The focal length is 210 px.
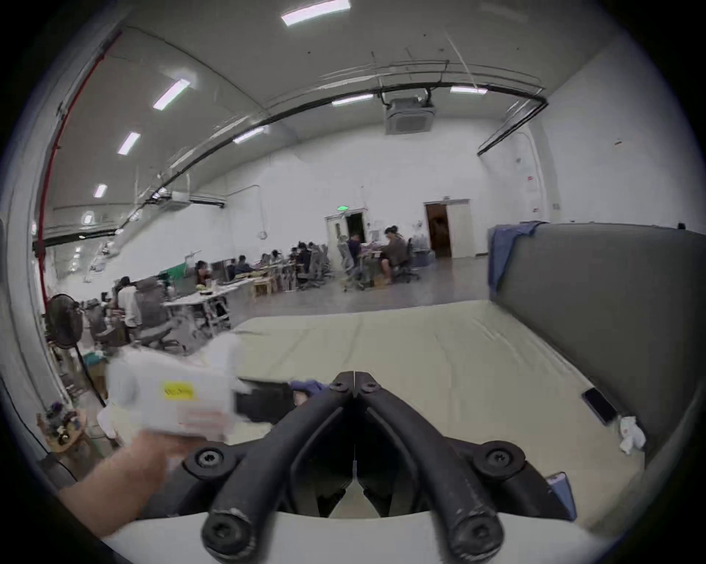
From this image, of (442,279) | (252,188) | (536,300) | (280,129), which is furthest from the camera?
(252,188)

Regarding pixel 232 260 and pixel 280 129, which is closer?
pixel 280 129

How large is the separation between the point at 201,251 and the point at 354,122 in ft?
29.378

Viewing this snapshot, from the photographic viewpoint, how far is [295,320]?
4.978 ft

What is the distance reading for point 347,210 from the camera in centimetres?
707.6

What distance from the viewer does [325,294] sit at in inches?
179.60

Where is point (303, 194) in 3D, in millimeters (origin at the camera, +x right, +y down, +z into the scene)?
(-1841, -3274, 7228)

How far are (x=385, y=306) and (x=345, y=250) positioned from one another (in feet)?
5.395

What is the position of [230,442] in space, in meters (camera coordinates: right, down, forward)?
(-0.375, 0.491, 0.440)

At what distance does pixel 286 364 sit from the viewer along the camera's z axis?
0.911 metres

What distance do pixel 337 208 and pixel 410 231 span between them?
8.924 ft

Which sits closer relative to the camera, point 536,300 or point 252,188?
point 536,300

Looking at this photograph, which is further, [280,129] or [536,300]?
[280,129]

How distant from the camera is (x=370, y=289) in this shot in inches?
171.90

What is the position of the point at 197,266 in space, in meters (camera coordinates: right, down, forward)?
(-2.411, -0.243, 2.656)

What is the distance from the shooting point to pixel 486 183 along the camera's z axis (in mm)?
5960

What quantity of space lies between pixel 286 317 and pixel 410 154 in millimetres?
7131

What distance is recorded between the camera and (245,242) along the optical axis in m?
8.014

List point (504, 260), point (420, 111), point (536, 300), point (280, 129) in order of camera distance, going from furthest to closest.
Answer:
point (280, 129) > point (420, 111) > point (504, 260) > point (536, 300)

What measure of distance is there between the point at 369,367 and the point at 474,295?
288.3cm

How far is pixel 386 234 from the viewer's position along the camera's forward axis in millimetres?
4623

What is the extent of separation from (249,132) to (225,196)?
5859mm

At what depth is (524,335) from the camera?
0.742m
